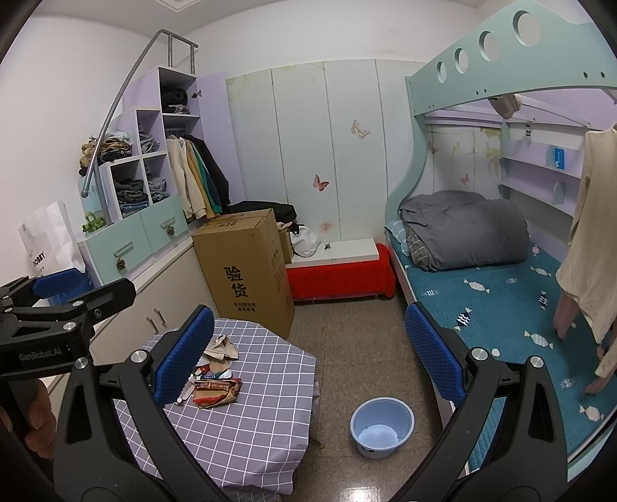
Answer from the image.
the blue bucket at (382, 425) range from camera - 812 millimetres.
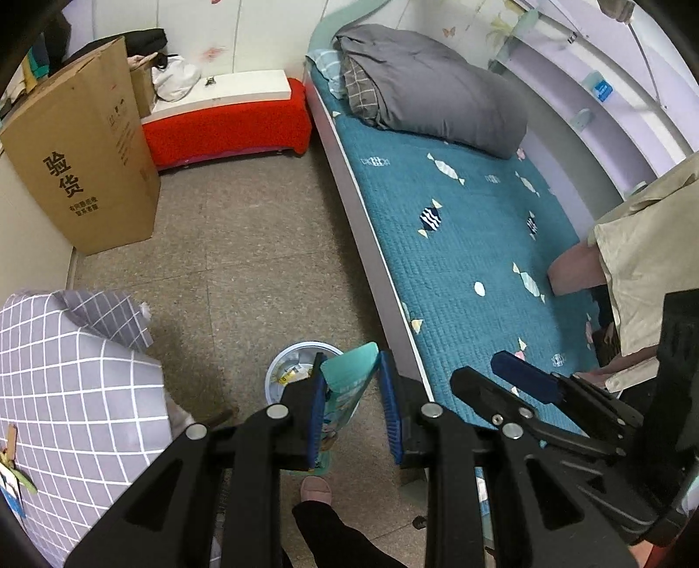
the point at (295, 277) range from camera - 1025 millimetres.
